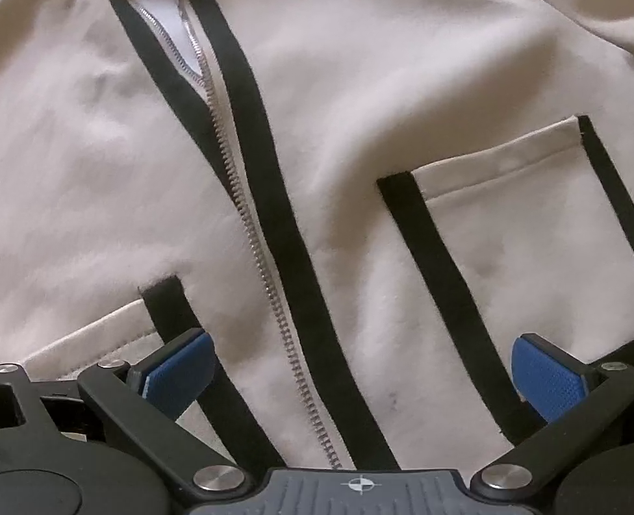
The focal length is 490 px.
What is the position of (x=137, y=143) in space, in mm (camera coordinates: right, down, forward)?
(-78, -47, 196)

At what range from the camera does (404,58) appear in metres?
0.21

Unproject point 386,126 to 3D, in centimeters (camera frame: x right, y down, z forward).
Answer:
(2.9, -5.5, 20.0)

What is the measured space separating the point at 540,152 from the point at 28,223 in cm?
22.9

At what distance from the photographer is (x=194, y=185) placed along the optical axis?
0.19m

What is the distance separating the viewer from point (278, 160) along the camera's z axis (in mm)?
193

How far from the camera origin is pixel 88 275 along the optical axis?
6.82 inches

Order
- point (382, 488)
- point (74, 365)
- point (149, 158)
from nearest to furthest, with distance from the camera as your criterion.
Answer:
point (382, 488)
point (74, 365)
point (149, 158)

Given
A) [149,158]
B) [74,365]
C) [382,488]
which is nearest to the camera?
[382,488]

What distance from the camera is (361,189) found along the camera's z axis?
0.19 m

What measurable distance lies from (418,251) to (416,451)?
0.07 metres

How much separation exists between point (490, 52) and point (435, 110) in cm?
5.0

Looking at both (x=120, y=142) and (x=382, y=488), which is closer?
(x=382, y=488)

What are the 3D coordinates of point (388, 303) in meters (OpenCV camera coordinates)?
(0.026, 0.017, 0.177)

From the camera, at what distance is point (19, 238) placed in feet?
0.58

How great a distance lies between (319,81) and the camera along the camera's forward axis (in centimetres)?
20.8

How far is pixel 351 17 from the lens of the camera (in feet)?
0.74

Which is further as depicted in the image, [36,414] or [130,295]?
[130,295]

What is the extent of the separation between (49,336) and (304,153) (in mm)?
126

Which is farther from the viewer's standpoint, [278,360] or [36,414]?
[278,360]

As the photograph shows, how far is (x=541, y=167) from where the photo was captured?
20.2 centimetres

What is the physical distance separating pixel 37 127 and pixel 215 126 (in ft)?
0.30

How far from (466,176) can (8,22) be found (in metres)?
0.26
